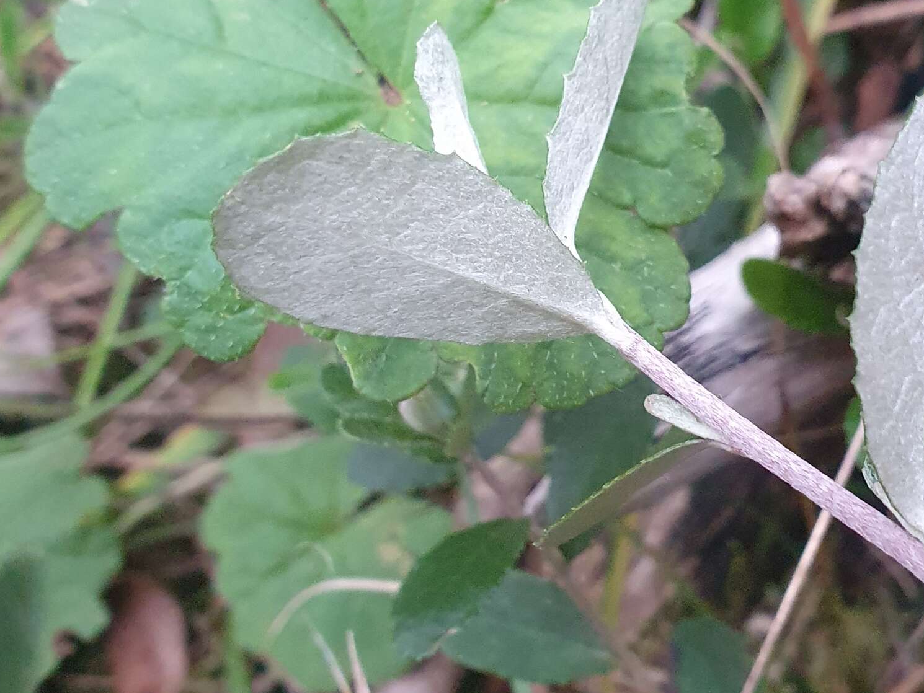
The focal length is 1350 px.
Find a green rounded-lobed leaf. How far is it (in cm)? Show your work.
Position in the image: (302, 74)
Endpoints: (63, 79), (714, 119)
Apparent size = sqrt((714 - 63)^2 + (119 - 79)^2) = 652 px
Physical size ≈ 7.3 cm
Distance = focal length * physical size / apparent size = 1350 * 7.3 / 652 = 15.1 cm
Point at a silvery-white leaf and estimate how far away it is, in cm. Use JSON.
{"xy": [905, 308], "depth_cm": 11.7}
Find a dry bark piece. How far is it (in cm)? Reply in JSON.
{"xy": [146, 644], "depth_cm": 22.7}
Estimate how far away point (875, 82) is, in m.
0.23
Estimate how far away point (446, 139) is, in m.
0.14
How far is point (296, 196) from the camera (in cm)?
11.4
